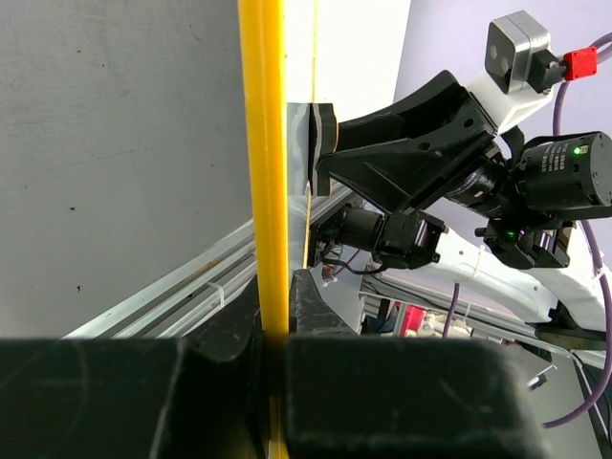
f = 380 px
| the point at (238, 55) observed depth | 276 mm |
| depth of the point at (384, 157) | 285 mm |
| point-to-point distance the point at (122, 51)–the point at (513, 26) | 254 mm |
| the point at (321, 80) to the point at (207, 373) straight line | 412 mm |
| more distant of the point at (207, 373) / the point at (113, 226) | The point at (113, 226) |
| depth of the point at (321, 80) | 411 mm |
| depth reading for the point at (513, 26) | 257 mm |
